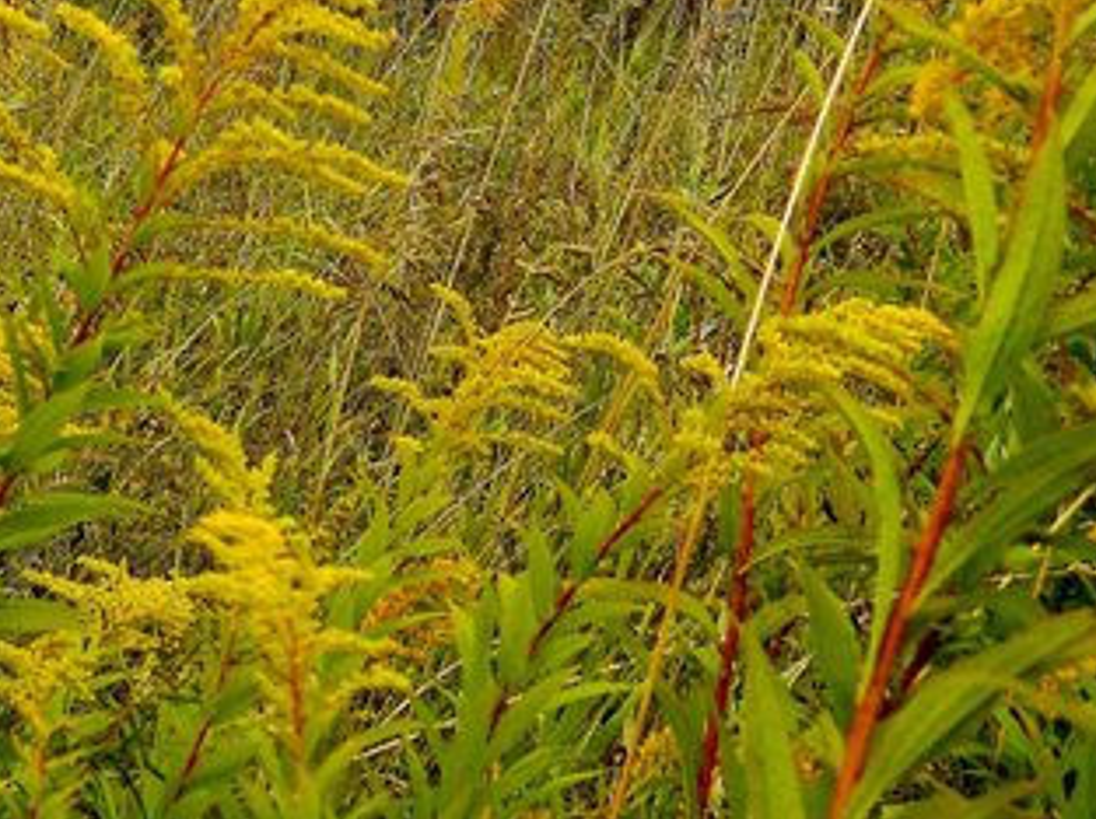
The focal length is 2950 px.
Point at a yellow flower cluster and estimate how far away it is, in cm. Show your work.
Pixel: (278, 589)
Edge pixels: (190, 411), (334, 715)
Size in pixels = sqrt((334 - 190)^2 + (715 - 411)^2) = 336 px
True size ≈ 10.7 cm
Depth = focal length * true size / size in pixels = 2950 * 10.7 / 336 = 93.9 cm
